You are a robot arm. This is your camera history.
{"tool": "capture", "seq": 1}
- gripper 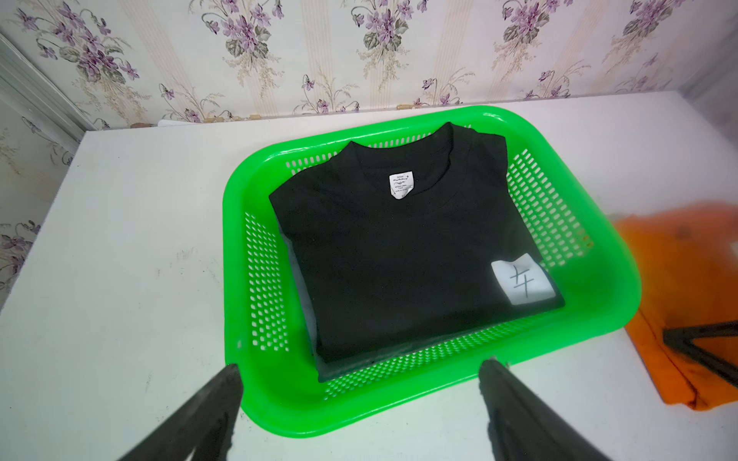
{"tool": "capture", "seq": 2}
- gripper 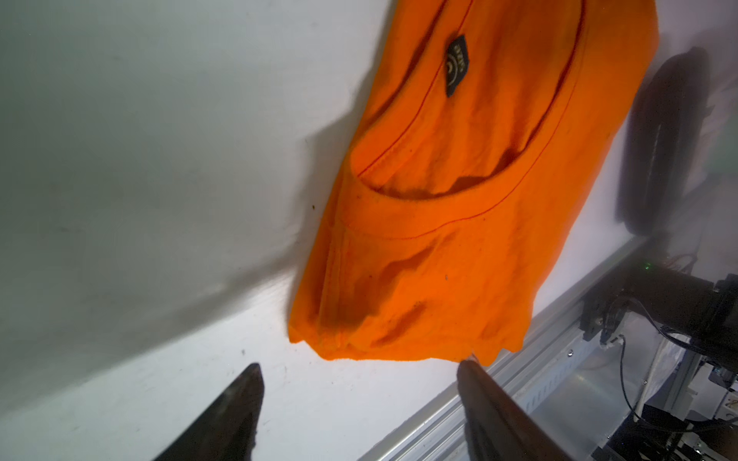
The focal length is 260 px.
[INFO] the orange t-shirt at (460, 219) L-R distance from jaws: Right by 51 millimetres.
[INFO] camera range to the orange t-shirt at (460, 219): 137 millimetres.
